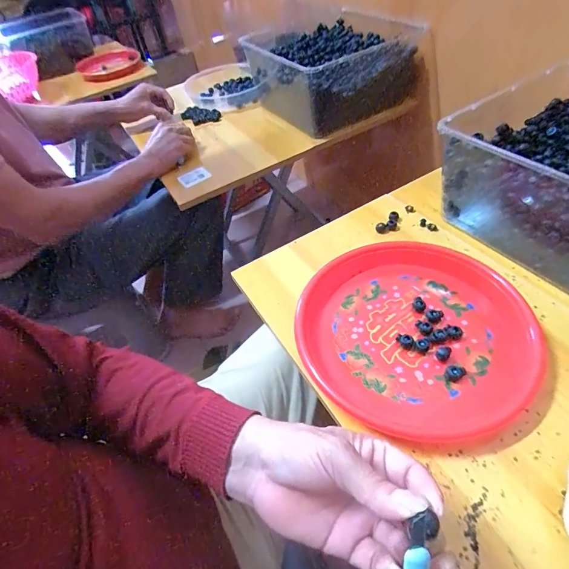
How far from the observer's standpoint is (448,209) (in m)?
0.529

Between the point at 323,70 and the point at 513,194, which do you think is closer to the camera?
the point at 513,194

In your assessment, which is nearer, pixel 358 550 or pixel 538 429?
pixel 358 550

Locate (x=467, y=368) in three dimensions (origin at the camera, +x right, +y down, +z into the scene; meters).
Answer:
(0.194, 0.089, 0.375)

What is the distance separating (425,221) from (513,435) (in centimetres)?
31.4

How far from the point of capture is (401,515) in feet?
0.655

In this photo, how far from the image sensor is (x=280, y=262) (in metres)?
0.534

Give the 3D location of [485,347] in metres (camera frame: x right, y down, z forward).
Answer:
(0.222, 0.070, 0.391)

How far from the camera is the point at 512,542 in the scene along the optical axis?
28.5 cm

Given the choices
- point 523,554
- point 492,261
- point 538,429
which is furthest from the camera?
point 492,261

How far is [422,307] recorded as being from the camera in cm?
42.7

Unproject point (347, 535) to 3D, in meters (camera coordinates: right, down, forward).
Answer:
(0.043, 0.171, 0.241)

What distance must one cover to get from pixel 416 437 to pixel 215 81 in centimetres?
105.3

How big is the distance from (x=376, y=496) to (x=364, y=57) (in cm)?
76.9

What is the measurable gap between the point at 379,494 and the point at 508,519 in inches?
6.60

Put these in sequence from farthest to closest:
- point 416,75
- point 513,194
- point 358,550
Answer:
point 416,75 → point 513,194 → point 358,550

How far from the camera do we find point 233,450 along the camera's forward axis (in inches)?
10.67

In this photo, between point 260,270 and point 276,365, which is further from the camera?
point 260,270

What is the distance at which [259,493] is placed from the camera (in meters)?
0.254

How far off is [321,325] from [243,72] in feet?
2.842

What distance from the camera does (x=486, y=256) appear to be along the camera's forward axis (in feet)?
1.604

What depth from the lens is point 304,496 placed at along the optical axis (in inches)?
9.80

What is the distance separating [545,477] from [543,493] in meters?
0.014
